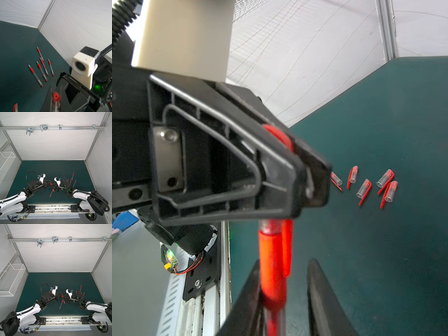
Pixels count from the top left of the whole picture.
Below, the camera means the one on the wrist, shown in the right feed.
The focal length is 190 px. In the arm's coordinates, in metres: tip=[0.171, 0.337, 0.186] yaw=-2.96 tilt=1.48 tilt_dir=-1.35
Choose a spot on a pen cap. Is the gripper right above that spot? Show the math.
Pen cap: at (271, 253)
Spot straight below the gripper: (284, 271)
Error right in the image ~ 0.008 m, after correcting for the viewing angle (in raw pixels, the point is left of the landing spot)
Error up in the image ~ -0.012 m, after correcting for the viewing angle (in raw pixels, the point is above the landing spot)
Image right, in the arm's axes = (cos(yaw), sin(yaw)) = (cos(-2.96), sin(-2.96)) = (-0.984, -0.181)
Image up, in the arm's axes = (-sin(yaw), cos(yaw)) = (0.181, -0.984)
Move = error right * image right + error up * image up = 0.008 * (-0.984, -0.181) + (-0.012) * (0.181, -0.984) = (-0.010, 0.010) m
Target = tip + move = (0.171, 0.337) + (-0.010, 0.010) = (0.161, 0.347) m
Distance to move = sqrt((-0.010)**2 + 0.010**2) = 0.014 m
Lined up (within 0.02 m)? 0.014 < 0.02, so yes
